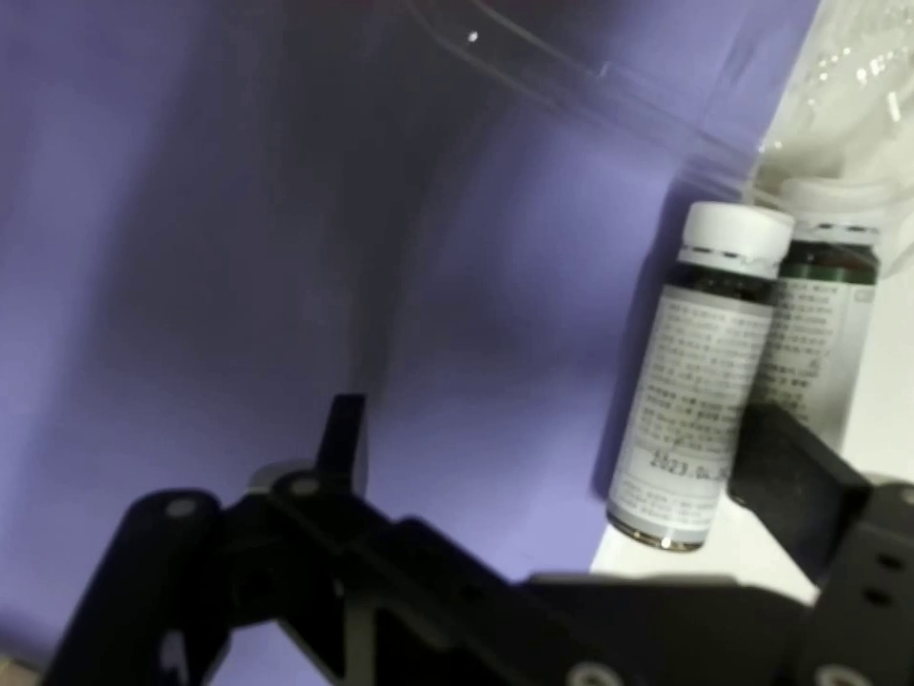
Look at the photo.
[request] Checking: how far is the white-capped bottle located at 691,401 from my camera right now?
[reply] About 15.9 cm.
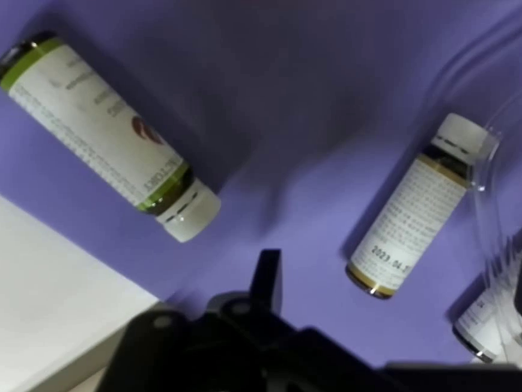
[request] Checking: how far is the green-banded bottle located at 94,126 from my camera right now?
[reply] About 14.0 cm.
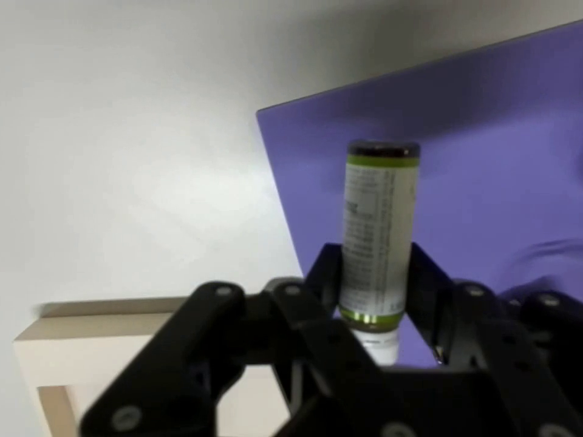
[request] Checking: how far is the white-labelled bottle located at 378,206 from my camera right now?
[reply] About 14.7 cm.
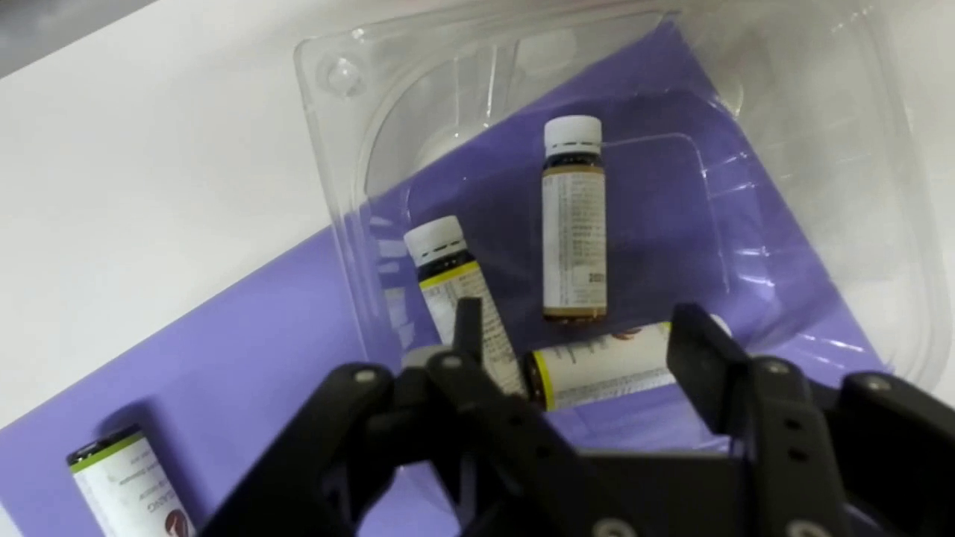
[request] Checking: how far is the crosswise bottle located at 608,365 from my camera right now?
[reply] About 20.3 cm.
